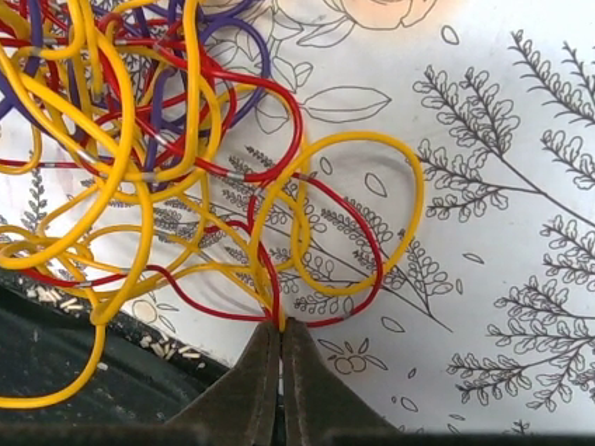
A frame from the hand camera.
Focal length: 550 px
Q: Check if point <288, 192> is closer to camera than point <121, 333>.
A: Yes
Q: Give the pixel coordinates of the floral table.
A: <569, 202>
